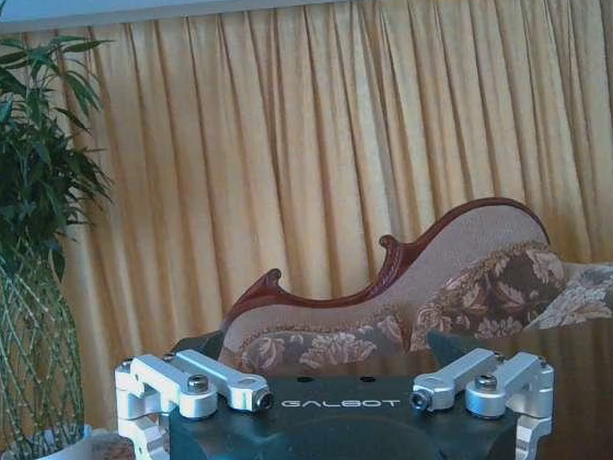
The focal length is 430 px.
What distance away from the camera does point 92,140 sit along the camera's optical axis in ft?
7.940

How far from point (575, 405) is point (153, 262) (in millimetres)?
2272

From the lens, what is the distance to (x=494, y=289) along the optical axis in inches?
71.07

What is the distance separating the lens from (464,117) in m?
2.681

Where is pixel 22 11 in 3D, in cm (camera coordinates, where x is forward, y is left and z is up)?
(209.2, 137.7, 105.9)

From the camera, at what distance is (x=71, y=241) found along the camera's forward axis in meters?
2.375

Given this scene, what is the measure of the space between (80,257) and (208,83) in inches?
48.25

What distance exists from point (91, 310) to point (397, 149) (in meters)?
2.012

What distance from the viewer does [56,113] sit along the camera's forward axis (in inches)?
93.02

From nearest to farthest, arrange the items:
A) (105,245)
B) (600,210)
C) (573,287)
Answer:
(573,287) < (105,245) < (600,210)

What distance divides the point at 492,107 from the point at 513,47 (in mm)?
407

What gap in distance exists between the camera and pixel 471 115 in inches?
105.61

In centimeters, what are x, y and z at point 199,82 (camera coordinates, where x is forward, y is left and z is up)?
(249.3, 61.5, 84.8)

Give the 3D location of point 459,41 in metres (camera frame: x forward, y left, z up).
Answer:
(2.673, -0.941, 1.164)

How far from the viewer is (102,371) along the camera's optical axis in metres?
2.402

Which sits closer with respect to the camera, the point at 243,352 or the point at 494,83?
the point at 243,352

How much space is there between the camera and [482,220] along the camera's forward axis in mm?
2070

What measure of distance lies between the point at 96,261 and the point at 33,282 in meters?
0.691

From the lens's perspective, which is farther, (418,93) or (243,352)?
(418,93)

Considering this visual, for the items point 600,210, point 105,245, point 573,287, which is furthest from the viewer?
point 600,210

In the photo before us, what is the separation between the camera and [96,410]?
2.408m

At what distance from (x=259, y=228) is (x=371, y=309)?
34.85 inches

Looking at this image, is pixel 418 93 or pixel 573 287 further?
pixel 418 93
